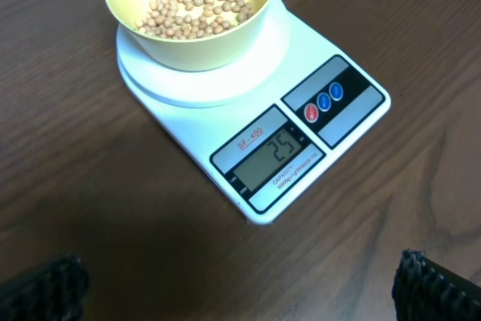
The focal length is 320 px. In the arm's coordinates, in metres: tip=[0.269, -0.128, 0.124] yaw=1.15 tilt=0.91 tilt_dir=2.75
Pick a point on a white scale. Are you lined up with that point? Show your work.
White scale: pixel (268, 115)
Where the gripper would land, going straight down: (246, 298)
Offset right in the image ~ 0.016 m
Offset up in the image ~ 0.126 m
Image right, in the arm's axes = (cos(yaw), sin(yaw)) = (cos(1.15), sin(1.15)) = (0.408, 0.913)
Image up, in the arm's axes = (-sin(yaw), cos(yaw)) = (-0.913, 0.408)
Move = offset right * image right + offset up * image up = 0.016 * (0.408, 0.913) + 0.126 * (-0.913, 0.408) = (-0.109, 0.066) m
Goal = tip + move = (0.269, -0.128) + (-0.109, 0.066) = (0.160, -0.062) m
Distance to move = sqrt((-0.109)**2 + 0.066**2) = 0.127 m
Lined up (within 0.02 m)? 0.127 >= 0.02, so no
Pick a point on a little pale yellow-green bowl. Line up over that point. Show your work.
Little pale yellow-green bowl: pixel (204, 54)
Where the gripper would land, going straight down: (246, 298)
Offset right in the image ~ -0.029 m
Offset up in the image ~ 0.148 m
Image right, in the arm's axes = (cos(yaw), sin(yaw)) = (cos(1.15), sin(1.15)) = (0.408, 0.913)
Image up, in the arm's axes = (-sin(yaw), cos(yaw)) = (-0.913, 0.408)
Move = offset right * image right + offset up * image up = -0.029 * (0.408, 0.913) + 0.148 * (-0.913, 0.408) = (-0.147, 0.034) m
Goal = tip + move = (0.269, -0.128) + (-0.147, 0.034) = (0.122, -0.094) m
Distance to move = sqrt((-0.147)**2 + 0.034**2) = 0.151 m
Lined up to begin with (within 0.02 m)? 0.151 >= 0.02, so no
